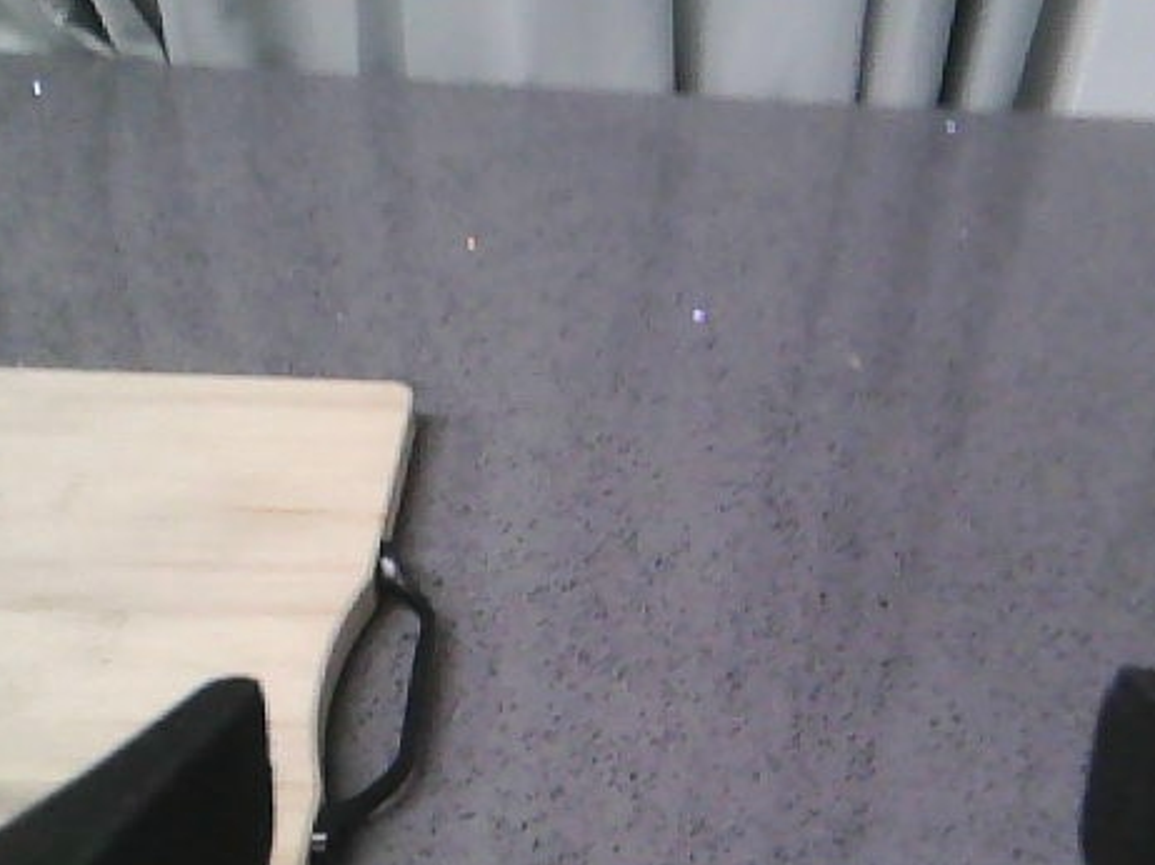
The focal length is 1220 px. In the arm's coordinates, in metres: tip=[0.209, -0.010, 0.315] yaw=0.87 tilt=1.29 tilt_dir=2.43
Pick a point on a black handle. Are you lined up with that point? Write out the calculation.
Black handle: pixel (338, 816)
Where the gripper would land if lowered straight down: below the image
Offset right in the image ≈ -0.089 m
Offset up in the image ≈ 0.120 m
Image right, in the arm's axes = (cos(yaw), sin(yaw)) = (cos(0.87), sin(0.87)) = (0.645, 0.764)
Image up, in the arm's axes = (-sin(yaw), cos(yaw)) = (-0.764, 0.645)
Move = offset right · image right + offset up · image up = -0.089 · (0.645, 0.764) + 0.120 · (-0.764, 0.645) = (-0.149, 0.009) m
New position = tip + move = (0.209, -0.010) + (-0.149, 0.009) = (0.060, -0.001) m
Distance to move = √((-0.149)² + 0.009²) = 0.149 m
Lined up (within 0.02 m)? 0.149 ≥ 0.02, so no
